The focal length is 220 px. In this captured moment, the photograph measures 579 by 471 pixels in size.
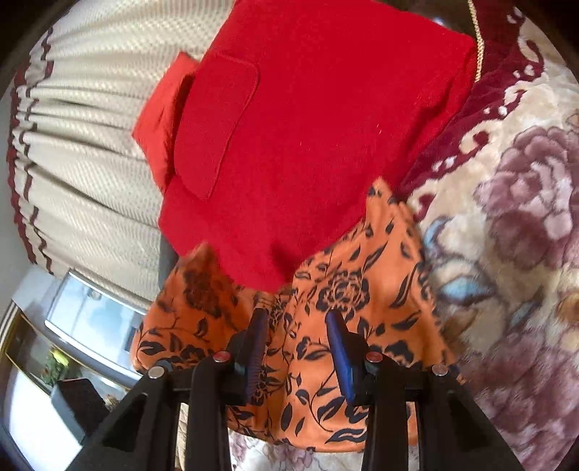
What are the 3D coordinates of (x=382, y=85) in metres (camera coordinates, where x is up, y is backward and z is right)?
(0.260, -0.247, 0.137)

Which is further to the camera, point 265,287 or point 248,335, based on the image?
point 265,287

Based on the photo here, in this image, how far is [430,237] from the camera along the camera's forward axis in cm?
19.8

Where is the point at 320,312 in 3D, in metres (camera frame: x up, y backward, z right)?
(-0.072, -0.265, 0.033)

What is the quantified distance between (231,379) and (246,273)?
1.597ft

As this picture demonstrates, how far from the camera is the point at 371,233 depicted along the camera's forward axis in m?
0.25

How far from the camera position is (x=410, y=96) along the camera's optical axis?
0.23 m

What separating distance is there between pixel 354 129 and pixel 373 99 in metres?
0.06

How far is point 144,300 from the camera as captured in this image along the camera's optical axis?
123.6 centimetres

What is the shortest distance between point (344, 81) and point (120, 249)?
50.47 inches

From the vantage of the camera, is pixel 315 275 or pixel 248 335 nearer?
pixel 248 335

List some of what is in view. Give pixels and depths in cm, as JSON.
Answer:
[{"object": "red cushion", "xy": [318, 127], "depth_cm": 33.8}, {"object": "orange cloth", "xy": [355, 312], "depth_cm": 22.0}]

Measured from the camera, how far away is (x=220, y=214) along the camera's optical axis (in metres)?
0.54

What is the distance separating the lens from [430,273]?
18.4 centimetres

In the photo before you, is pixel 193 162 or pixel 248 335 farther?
pixel 193 162

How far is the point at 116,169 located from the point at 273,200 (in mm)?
812

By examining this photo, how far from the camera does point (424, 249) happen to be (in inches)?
7.98

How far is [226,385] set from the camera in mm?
72
